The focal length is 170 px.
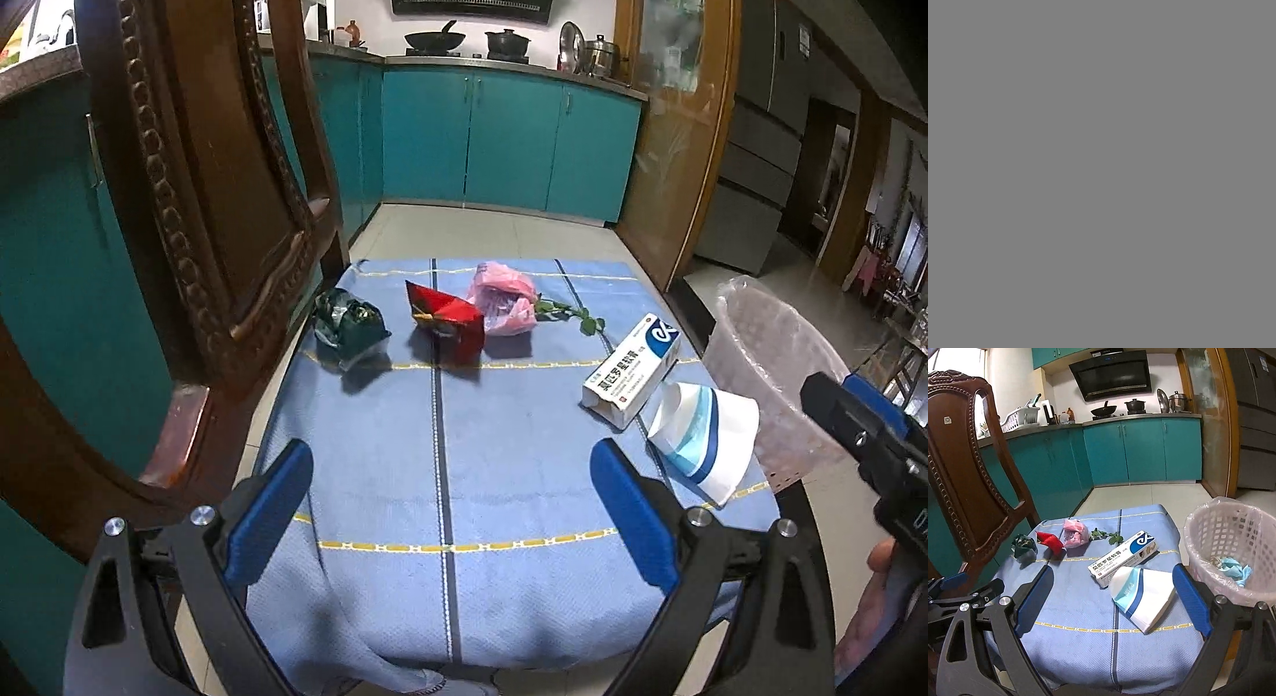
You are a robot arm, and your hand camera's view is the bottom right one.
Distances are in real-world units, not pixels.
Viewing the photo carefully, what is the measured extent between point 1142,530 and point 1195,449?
1565 millimetres

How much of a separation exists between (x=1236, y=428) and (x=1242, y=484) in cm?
80.0

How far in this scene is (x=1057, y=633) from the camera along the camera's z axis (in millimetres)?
207

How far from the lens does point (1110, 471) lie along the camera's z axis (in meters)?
1.795

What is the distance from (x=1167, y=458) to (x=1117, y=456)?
1.762 feet

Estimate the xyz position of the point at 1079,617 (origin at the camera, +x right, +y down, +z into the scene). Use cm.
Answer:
(-3.9, 15.1, 22.8)

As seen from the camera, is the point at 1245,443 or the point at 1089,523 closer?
the point at 1089,523

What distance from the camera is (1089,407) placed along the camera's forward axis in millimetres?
1825

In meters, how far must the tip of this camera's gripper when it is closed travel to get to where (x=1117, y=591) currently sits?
0.113

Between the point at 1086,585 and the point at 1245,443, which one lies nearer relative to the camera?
the point at 1086,585

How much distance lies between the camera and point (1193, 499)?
1.345m

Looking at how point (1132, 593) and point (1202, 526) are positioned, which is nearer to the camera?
point (1132, 593)

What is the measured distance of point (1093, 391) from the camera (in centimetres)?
163.4

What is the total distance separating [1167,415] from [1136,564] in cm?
163.7

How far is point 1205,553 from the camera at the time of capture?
36.9 cm

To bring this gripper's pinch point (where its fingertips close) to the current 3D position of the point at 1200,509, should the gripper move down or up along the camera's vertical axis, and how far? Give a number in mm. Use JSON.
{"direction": "up", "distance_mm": 63}

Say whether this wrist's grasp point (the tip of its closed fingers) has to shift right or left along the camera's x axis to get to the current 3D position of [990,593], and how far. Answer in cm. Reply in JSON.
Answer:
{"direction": "left", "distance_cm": 12.8}

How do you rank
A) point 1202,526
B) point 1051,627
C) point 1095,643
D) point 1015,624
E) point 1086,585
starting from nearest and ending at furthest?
point 1015,624 < point 1095,643 < point 1051,627 < point 1086,585 < point 1202,526

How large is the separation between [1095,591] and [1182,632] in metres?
0.158

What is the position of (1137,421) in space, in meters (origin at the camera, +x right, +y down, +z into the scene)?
(0.345, -1.026, 1.422)

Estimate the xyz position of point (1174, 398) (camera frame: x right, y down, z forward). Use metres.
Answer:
(0.834, -1.497, 1.419)

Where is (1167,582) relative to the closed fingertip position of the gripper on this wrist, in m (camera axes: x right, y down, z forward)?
(0.076, 0.045, 0.068)

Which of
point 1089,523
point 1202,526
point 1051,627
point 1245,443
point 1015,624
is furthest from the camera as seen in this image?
point 1245,443

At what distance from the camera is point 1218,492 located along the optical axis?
45.93 inches

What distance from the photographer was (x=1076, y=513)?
4.941 feet

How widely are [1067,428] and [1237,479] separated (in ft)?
5.129

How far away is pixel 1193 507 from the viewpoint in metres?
1.222
